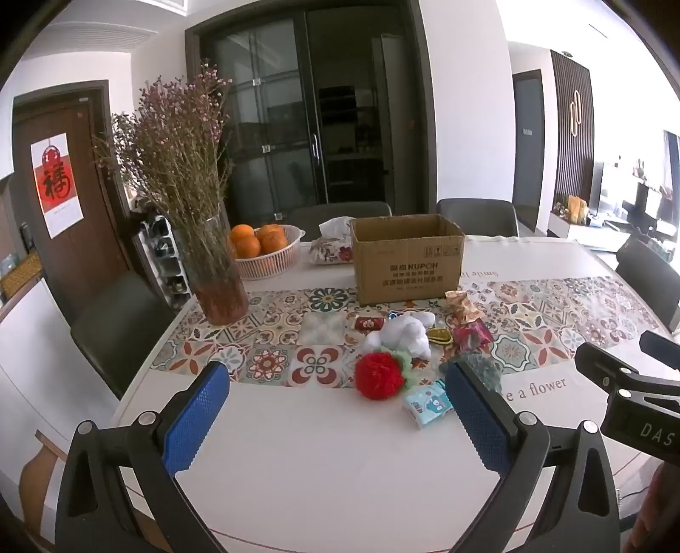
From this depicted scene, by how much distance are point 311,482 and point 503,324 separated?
469 mm

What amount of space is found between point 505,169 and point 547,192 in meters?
1.517

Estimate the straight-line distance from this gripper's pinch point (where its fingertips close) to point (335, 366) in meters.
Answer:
0.330

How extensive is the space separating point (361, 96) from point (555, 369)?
1.864 metres

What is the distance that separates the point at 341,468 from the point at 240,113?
6.364 feet

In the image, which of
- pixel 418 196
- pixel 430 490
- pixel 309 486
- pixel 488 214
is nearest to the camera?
pixel 430 490

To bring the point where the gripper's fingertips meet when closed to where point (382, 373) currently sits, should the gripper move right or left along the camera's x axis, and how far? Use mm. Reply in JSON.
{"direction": "right", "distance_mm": 66}

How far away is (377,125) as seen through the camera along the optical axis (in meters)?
1.570

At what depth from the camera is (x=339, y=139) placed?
1663mm

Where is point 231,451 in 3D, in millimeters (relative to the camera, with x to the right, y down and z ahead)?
(-158, 244, 314)

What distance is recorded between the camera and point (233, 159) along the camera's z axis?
5.240 feet

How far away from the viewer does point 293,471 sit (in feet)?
0.949

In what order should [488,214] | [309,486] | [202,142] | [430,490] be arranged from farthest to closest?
1. [488,214]
2. [202,142]
3. [309,486]
4. [430,490]

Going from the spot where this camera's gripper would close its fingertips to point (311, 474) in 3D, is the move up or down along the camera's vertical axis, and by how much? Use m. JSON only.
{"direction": "down", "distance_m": 0.213}

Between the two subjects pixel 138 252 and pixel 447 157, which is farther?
pixel 138 252

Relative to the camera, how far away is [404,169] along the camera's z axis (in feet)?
5.499

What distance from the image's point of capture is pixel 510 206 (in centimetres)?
85.4

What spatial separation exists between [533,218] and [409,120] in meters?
2.372

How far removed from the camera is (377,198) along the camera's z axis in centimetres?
193.0

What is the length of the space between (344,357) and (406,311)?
6.96 inches

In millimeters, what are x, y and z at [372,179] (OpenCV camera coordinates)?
(266, -827, 1843)

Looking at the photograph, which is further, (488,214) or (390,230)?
(488,214)

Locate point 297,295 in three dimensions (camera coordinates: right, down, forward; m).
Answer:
(-0.097, 0.014, 0.642)

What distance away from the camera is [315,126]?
4.727 feet

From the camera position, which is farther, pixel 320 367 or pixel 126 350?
pixel 126 350

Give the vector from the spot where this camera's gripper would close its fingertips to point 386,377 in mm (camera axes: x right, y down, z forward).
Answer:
(70, 91, 224)

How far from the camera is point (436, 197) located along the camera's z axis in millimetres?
1537
